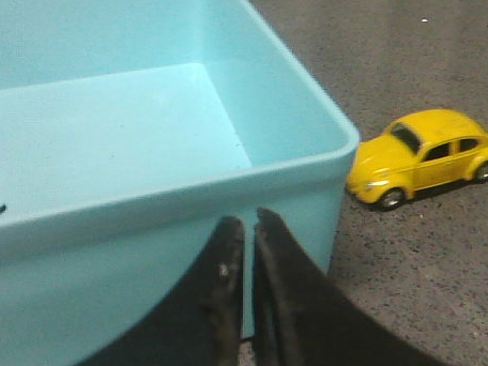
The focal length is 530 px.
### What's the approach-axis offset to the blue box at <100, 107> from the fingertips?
0.314 metres

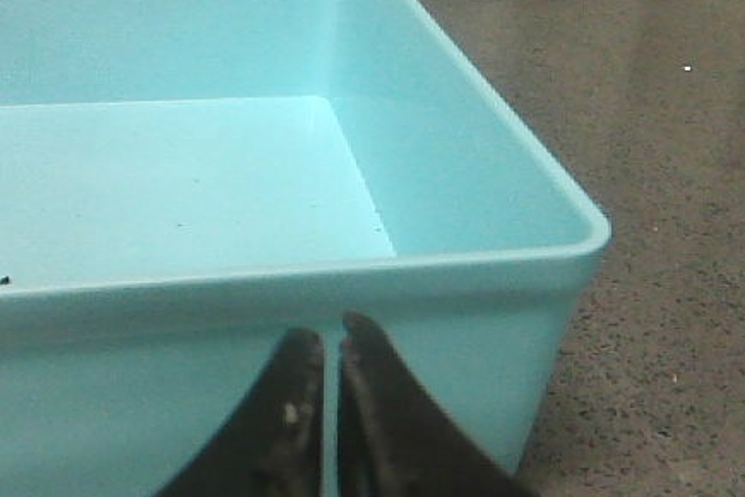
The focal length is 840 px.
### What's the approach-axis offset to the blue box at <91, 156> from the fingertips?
0.308 metres

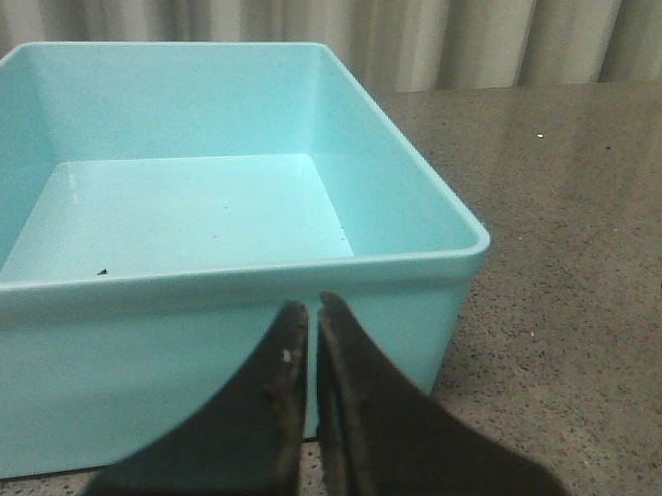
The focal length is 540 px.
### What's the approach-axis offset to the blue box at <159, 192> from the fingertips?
0.309 metres

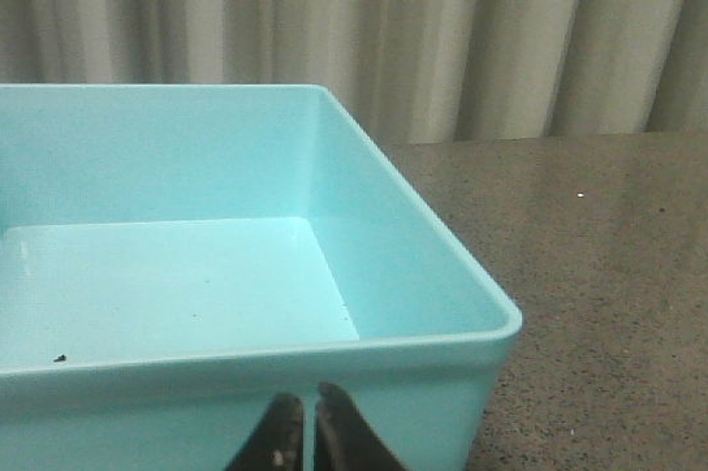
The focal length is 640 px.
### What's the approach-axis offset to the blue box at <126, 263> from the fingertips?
0.308 metres

